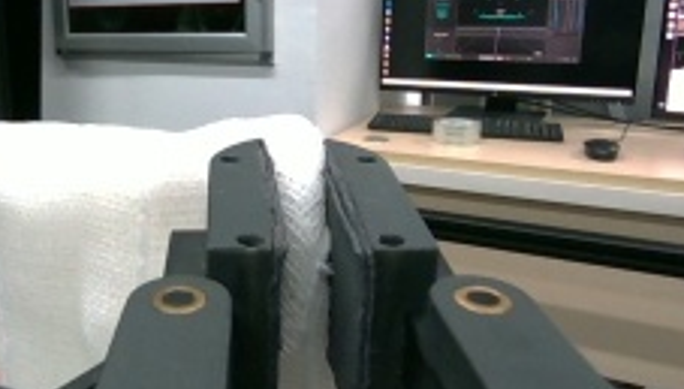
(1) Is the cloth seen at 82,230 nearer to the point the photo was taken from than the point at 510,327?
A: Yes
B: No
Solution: B
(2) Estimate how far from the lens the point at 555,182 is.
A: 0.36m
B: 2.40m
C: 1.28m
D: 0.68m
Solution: C
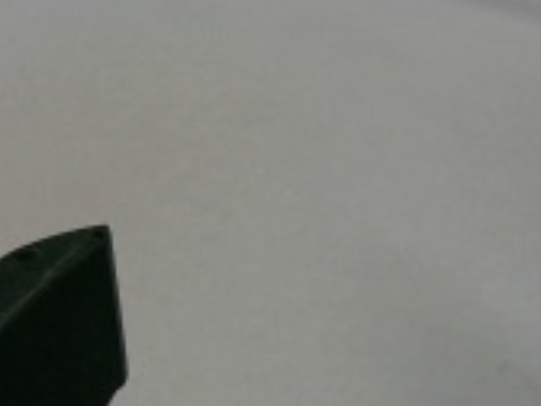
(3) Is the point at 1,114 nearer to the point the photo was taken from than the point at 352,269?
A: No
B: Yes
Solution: A
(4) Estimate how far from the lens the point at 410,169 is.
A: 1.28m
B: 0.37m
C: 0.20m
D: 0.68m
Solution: C
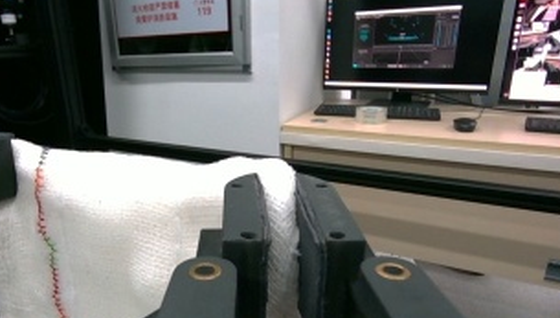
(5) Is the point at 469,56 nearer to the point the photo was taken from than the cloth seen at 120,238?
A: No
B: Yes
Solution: A
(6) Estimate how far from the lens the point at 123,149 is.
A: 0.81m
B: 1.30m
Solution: B
